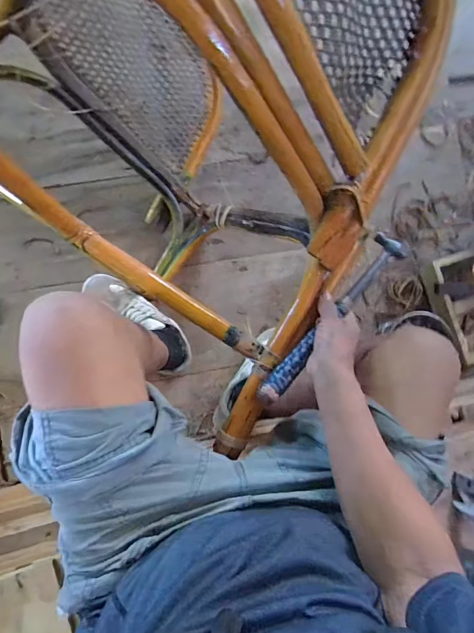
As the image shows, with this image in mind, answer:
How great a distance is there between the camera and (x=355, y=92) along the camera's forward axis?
45.8 cm

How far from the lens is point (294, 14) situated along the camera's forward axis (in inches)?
13.08

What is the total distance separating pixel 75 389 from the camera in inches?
13.99

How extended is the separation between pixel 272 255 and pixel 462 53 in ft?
3.102

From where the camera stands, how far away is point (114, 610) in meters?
0.325

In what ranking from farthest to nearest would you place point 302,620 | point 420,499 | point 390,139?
1. point 390,139
2. point 420,499
3. point 302,620

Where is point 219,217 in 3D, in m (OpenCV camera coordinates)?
(-0.035, -0.200, 0.769)

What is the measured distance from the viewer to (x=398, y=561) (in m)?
0.323

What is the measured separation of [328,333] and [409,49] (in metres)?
0.353

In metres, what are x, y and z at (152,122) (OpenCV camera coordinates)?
(-0.166, -0.381, 0.756)

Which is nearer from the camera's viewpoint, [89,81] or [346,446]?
[346,446]

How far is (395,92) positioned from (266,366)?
37.3 cm

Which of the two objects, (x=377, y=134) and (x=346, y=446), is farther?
(x=377, y=134)

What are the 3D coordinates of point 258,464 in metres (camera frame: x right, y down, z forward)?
(0.026, 0.176, 0.428)

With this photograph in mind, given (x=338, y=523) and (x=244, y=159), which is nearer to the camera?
(x=338, y=523)

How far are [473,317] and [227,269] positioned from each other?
60.0 centimetres

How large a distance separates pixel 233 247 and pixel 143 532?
0.634m

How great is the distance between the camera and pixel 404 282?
34.30 inches

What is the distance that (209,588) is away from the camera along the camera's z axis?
28.5 cm

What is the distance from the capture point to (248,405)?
1.602 feet

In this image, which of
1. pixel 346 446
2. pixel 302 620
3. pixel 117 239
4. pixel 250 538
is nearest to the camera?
pixel 302 620

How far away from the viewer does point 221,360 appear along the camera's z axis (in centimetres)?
82.7

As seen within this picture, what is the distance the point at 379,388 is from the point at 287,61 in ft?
1.303
